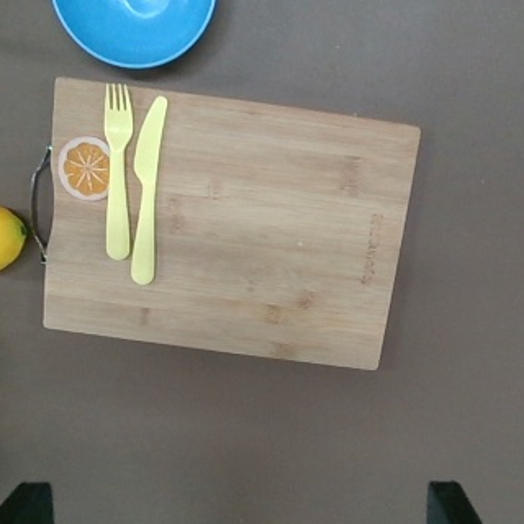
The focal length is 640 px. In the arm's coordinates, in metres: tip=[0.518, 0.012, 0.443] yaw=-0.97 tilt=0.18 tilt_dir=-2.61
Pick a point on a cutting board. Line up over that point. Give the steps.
Cutting board: at (282, 200)
Spot straight below the gripper: (276, 198)
Error right in the picture ≈ 0.006 m
Error up in the picture ≈ -0.003 m
Picture right, in the arm's axes = (cos(yaw), sin(yaw)) = (cos(-0.97), sin(-0.97)) = (0.565, -0.825)
Picture up, in the arm's axes = (-sin(yaw), cos(yaw)) = (0.825, 0.565)
Move = error right × picture right + error up × picture up = 0.006 × (0.565, -0.825) + (-0.003) × (0.825, 0.565) = (0.001, -0.007) m
New position = tip + move = (0.518, 0.012) + (0.001, -0.007) = (0.519, 0.005) m
Distance to move = √(0.001² + (-0.007)²) = 0.007 m
Already lined up (within 0.02 m)? 0.007 < 0.02, so yes
